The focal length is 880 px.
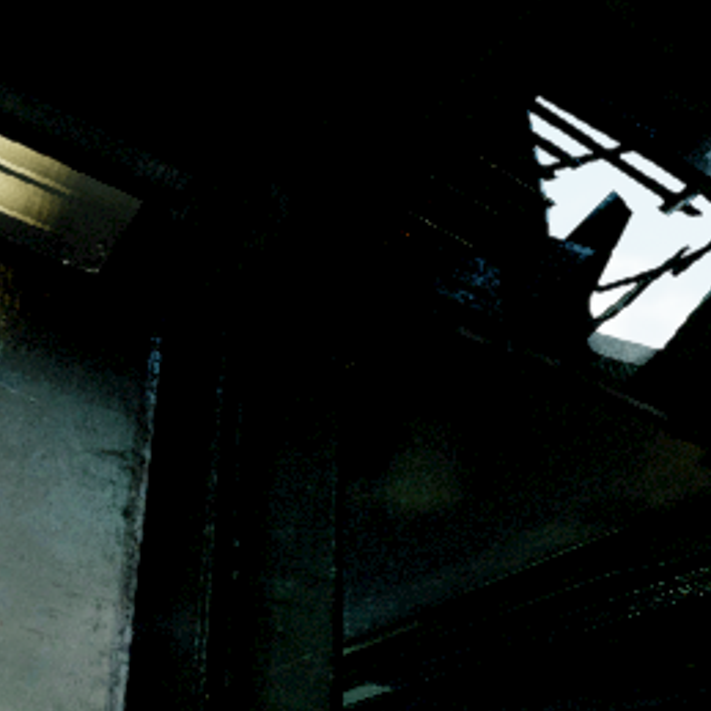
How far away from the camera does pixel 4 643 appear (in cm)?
139

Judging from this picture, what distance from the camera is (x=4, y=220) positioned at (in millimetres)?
1767

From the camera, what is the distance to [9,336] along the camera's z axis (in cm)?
171

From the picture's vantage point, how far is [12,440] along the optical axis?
1.60 meters

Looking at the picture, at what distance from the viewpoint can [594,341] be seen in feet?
11.4

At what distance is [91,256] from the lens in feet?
6.08

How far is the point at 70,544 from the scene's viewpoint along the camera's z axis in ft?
5.10
